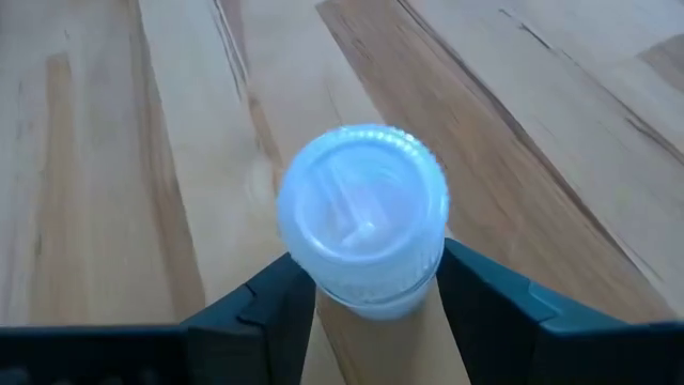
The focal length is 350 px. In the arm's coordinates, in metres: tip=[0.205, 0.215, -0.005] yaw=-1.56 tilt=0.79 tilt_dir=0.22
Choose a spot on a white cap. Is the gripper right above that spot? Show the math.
White cap: pixel (364, 196)
Going straight down, the gripper lands at: (382, 251)
Gap right in the picture ~ 0.001 m
Gap up in the picture ~ 0.001 m
Picture right, in the arm's axes = (cos(yaw), sin(yaw)) = (cos(-1.56), sin(-1.56)) = (0.011, -1.000)
Picture up, in the arm's axes = (-sin(yaw), cos(yaw)) = (1.000, 0.011)
Move = gap right * picture right + gap up * picture up = 0.001 * (0.011, -1.000) + 0.001 * (1.000, 0.011) = (0.001, -0.001) m
Goal = tip + move = (0.205, 0.215) + (0.001, -0.001) = (0.206, 0.214) m
Distance to move = sqrt(0.001**2 + (-0.001)**2) = 0.001 m
Lined up (within 0.02 m)? 0.001 < 0.02, so yes
